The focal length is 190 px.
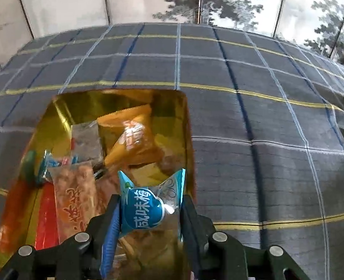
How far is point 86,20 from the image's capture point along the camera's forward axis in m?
0.885

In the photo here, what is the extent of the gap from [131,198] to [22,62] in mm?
568

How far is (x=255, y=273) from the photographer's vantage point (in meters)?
0.061

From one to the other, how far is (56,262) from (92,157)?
145 millimetres

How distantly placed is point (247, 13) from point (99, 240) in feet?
3.879

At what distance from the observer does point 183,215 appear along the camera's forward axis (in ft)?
0.320

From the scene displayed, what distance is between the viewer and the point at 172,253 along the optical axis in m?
0.161

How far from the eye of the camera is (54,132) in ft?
0.746

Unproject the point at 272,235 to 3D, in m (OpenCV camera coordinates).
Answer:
(0.112, 0.100, 0.171)

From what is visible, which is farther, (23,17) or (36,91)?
(23,17)

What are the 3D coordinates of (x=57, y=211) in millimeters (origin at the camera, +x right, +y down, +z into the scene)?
(-96, 60, 136)

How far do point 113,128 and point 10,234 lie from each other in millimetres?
166

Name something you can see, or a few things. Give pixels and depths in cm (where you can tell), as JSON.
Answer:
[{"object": "gold-lined snack tin", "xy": [185, 132]}, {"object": "small blue plum candy packet", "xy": [149, 205], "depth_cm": 9.9}]

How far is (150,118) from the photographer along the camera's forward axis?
9.57 inches

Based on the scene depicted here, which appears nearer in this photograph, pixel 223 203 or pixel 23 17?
pixel 223 203

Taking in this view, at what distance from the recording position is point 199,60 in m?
0.375

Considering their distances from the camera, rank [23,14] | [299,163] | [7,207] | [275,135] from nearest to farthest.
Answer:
[7,207]
[299,163]
[275,135]
[23,14]

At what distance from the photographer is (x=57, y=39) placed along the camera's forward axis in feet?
1.600
